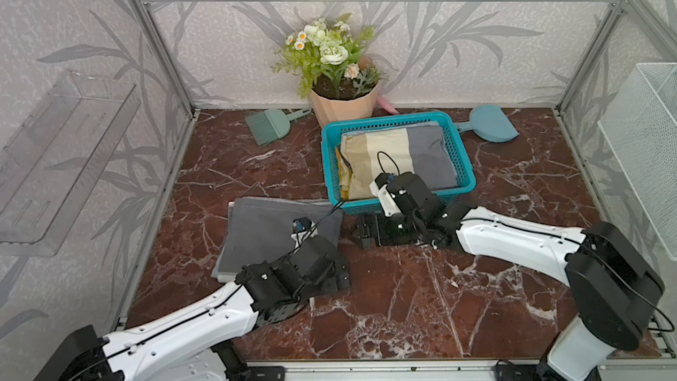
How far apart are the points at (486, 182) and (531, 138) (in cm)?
22.6
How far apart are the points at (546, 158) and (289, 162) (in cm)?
72.5
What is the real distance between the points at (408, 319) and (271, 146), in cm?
59.3
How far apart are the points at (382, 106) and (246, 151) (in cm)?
43.0
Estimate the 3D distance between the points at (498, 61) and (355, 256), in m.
0.696
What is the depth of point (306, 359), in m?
0.788
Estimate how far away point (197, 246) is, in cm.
94.5
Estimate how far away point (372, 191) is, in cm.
83.0
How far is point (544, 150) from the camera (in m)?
1.134
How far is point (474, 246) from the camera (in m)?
0.601
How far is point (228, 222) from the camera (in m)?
0.971
